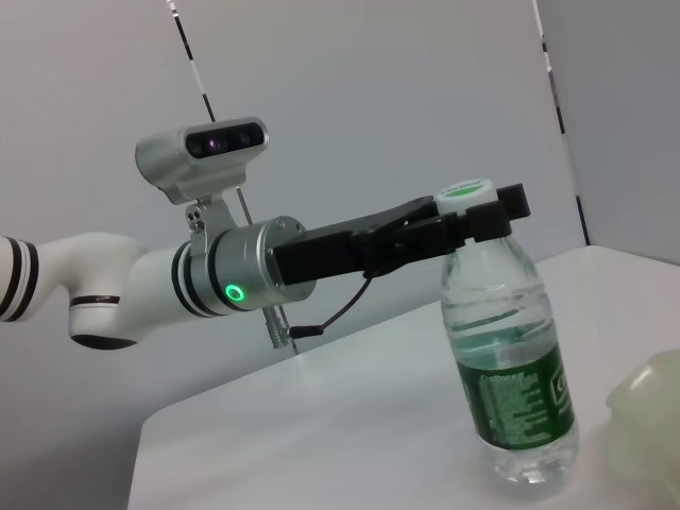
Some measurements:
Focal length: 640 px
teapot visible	No
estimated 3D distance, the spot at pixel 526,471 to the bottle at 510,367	8.1 centimetres
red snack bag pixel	Not visible
